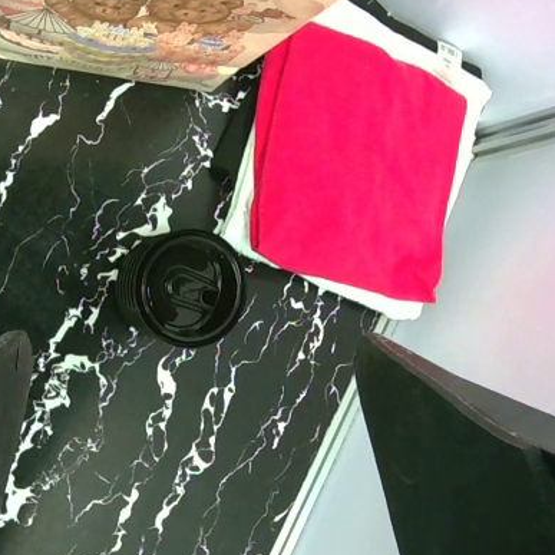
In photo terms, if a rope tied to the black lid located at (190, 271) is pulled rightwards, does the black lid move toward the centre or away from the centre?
toward the centre
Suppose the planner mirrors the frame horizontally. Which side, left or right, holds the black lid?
right
